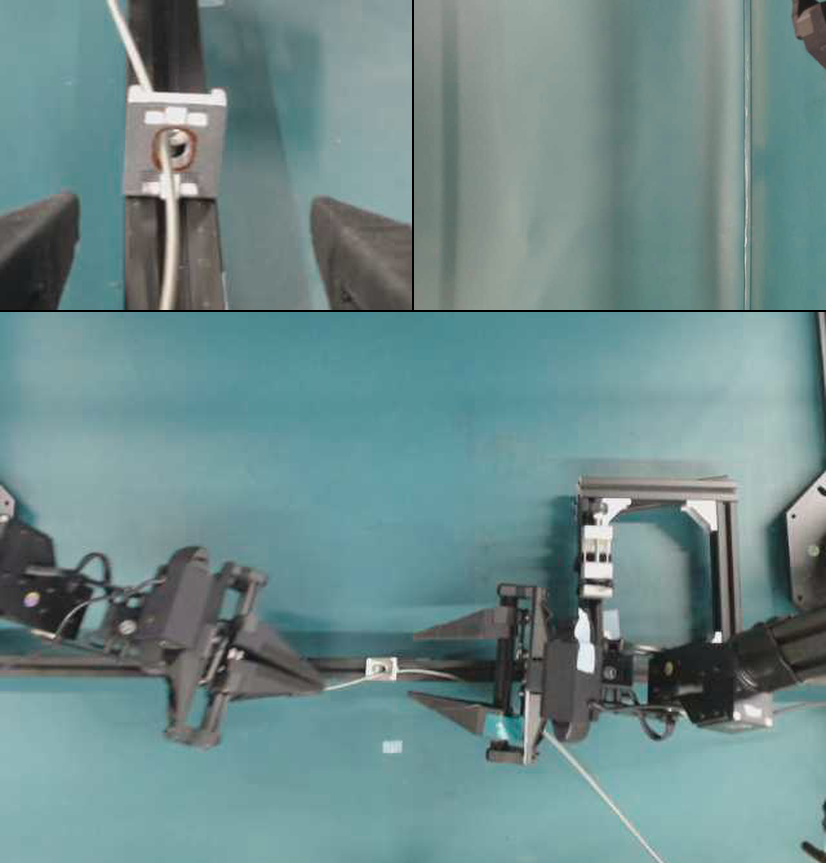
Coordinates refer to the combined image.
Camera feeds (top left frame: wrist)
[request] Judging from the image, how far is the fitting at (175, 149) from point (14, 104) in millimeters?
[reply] 94 millimetres
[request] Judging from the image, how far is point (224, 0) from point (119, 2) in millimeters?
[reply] 36 millimetres
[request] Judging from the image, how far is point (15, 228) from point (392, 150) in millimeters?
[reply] 162 millimetres
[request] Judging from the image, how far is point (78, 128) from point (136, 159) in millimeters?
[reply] 78 millimetres
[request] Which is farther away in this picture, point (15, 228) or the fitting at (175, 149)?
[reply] The fitting at (175, 149)
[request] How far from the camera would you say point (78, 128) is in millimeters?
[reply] 249 millimetres
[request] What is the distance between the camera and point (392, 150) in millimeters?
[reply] 257 millimetres
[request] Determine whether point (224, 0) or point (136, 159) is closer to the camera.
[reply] Point (136, 159)
